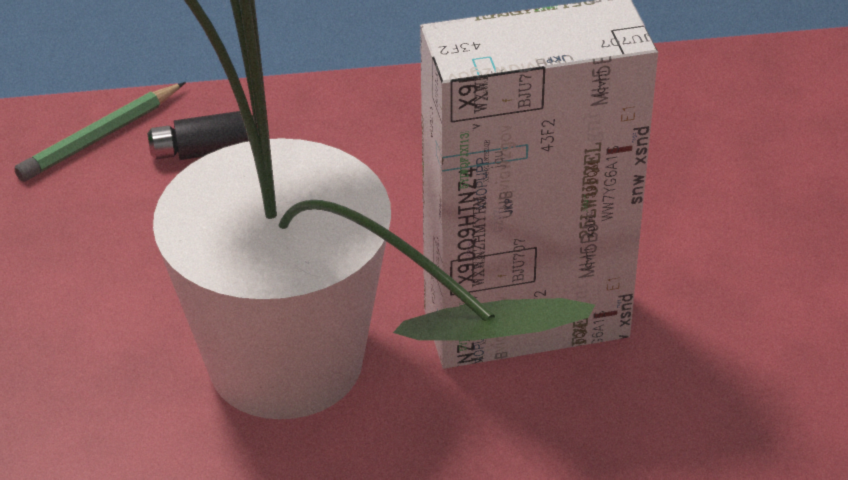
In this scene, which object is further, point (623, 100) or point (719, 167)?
point (719, 167)

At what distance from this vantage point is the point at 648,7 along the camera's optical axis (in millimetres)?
2217

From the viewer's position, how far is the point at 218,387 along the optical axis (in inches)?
31.06

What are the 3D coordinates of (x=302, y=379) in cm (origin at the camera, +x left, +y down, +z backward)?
(5.1, 5.9, -76.3)

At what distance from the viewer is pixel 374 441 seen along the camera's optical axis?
77.6cm

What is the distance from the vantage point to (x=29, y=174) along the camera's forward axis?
0.897m

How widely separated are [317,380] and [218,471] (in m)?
0.057

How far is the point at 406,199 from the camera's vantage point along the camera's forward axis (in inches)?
35.00

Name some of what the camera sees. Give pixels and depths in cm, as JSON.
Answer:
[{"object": "box", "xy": [536, 166], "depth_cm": 73.5}, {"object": "plug", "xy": [197, 136], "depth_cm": 89.9}]

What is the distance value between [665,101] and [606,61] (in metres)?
0.244

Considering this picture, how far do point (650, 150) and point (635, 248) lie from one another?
0.145m

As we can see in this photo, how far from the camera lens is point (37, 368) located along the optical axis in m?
0.809

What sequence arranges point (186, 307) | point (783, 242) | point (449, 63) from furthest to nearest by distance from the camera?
point (783, 242) → point (186, 307) → point (449, 63)

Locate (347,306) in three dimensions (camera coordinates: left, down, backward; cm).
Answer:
(3.1, 2.7, -73.9)

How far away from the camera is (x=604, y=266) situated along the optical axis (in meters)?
0.783

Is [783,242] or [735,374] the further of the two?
[783,242]

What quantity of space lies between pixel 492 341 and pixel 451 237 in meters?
0.070

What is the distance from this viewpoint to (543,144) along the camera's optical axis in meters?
0.727
